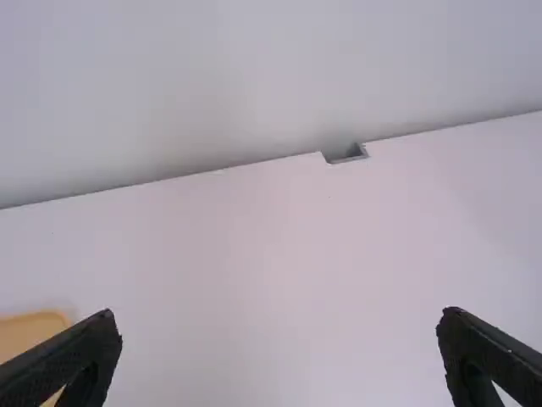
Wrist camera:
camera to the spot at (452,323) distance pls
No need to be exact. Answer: That's 9 cm.
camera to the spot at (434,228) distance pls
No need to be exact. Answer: That's 41 cm.
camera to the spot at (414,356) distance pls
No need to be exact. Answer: That's 32 cm.
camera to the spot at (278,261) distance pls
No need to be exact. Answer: That's 38 cm.
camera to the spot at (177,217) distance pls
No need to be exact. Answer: That's 41 cm.
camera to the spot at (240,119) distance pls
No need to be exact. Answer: That's 44 cm.
